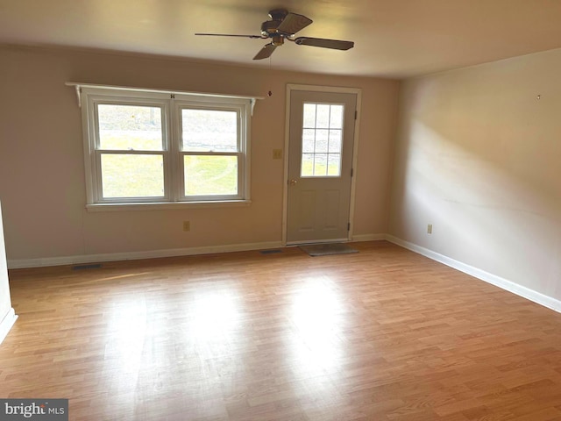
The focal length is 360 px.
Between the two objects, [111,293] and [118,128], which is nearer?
[111,293]

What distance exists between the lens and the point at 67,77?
371 cm

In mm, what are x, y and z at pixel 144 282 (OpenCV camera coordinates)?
(-1334, 708, 3520)

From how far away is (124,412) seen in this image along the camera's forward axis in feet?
5.99

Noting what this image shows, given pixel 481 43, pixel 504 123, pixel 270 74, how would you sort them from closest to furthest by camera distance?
pixel 481 43
pixel 504 123
pixel 270 74

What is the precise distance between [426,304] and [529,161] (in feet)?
5.36

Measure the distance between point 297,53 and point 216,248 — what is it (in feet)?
8.09

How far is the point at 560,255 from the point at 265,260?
2.88 metres

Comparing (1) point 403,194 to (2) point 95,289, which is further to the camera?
(1) point 403,194

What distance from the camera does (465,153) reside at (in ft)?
13.1

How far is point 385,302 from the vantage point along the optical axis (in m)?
3.21

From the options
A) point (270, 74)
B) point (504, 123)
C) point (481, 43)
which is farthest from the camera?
point (270, 74)

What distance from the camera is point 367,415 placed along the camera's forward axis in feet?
6.09

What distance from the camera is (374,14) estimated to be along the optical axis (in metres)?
2.35

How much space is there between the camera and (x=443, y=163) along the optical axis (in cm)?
431

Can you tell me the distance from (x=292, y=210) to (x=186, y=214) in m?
1.39

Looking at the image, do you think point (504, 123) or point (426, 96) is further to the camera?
point (426, 96)

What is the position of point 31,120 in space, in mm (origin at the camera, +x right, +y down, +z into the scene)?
(-2543, -916, 3668)

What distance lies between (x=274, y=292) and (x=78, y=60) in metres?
3.10

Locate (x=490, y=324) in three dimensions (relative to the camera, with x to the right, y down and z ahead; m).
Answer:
(1.66, 0.90, 2.84)

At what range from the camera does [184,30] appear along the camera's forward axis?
111 inches

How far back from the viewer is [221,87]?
422cm

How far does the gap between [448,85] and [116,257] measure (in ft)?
14.2
